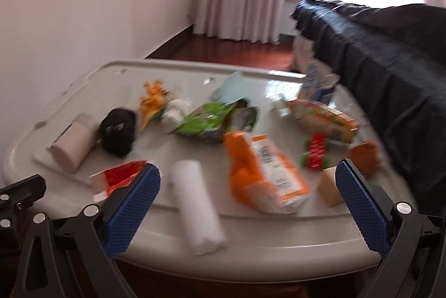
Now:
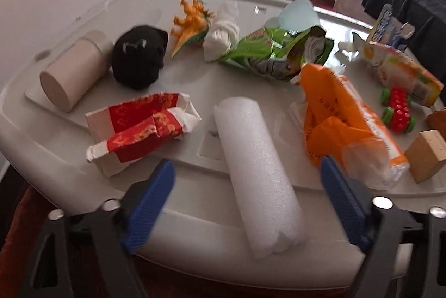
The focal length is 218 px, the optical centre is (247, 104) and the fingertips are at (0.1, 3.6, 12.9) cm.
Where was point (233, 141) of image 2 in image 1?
[181, 189]
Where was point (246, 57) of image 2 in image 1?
[189, 131]
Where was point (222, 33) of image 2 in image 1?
[175, 111]
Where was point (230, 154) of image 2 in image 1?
[179, 196]
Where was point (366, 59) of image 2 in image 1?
[292, 114]
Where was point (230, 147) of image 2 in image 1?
[179, 192]
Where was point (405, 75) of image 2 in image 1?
[322, 122]
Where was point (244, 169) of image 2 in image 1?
[187, 204]
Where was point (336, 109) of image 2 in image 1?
[247, 162]
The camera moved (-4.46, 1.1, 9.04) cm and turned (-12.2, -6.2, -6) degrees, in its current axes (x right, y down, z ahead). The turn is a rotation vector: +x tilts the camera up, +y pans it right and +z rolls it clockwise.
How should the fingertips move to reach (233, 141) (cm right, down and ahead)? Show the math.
Same point in image 1: (181, 189)
Lens distortion: too large to triangulate
Depth ≈ 14.7 cm
Right of the camera = (x - centre x) × depth / focal length = (233 - 247) × 14.7 / 218 = -0.9 cm
Down from the camera = (y - centre y) × depth / focal length = (141 - 104) × 14.7 / 218 = 2.5 cm
From the fingertips = (right, down, depth) - fingertips = (-0.9, 2.5, 14.7) - (0.1, 3.6, 12.9) = (-1.0, -1.1, 1.8) cm
Would the fingertips close on that exact spot? no
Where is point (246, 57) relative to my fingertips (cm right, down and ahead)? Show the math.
Same point in image 1: (189, 131)
Lens distortion: too large to triangulate
Depth ≈ 20.0 cm
Right of the camera = (x - centre x) × depth / focal length = (246 - 247) × 20.0 / 218 = -0.1 cm
Down from the camera = (y - centre y) × depth / focal length = (57 - 104) × 20.0 / 218 = -4.3 cm
From the fingertips = (right, down, depth) - fingertips = (-0.1, -4.3, 20.0) - (0.1, 3.6, 12.9) = (-0.2, -7.9, 7.1) cm
Would the fingertips close on that exact spot? no
